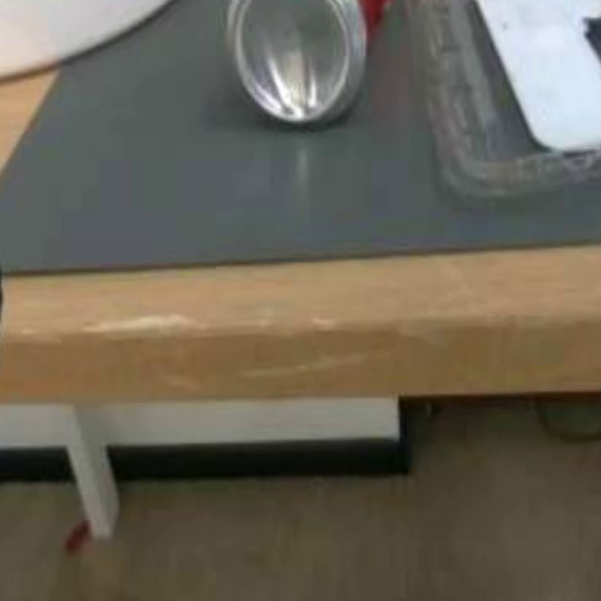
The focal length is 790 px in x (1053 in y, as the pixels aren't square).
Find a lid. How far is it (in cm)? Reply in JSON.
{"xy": [294, 13], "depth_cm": 30.1}
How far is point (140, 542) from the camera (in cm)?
113.6
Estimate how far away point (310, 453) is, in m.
1.168
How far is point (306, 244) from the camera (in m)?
0.266
